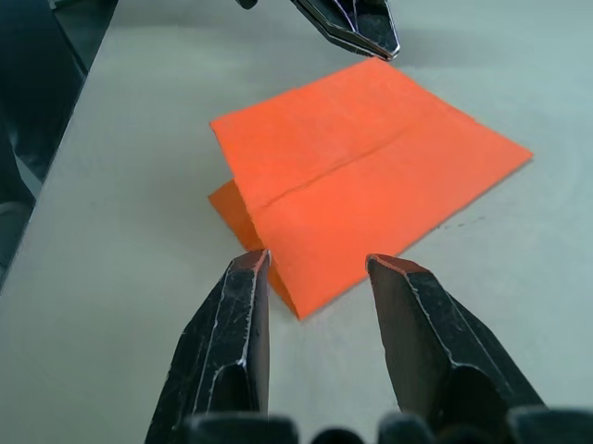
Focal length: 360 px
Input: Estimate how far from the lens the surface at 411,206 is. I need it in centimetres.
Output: 17.0 centimetres
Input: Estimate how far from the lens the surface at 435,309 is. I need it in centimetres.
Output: 6.8 centimetres
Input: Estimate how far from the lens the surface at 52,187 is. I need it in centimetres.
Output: 18.6 centimetres
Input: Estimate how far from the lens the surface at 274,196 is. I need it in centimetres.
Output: 15.5 centimetres
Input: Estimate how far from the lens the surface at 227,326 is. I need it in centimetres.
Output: 6.5 centimetres
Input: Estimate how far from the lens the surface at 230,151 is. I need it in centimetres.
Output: 16.3 centimetres
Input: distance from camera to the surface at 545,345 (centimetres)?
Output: 13.7 centimetres
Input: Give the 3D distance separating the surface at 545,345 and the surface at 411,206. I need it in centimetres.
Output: 7.5 centimetres
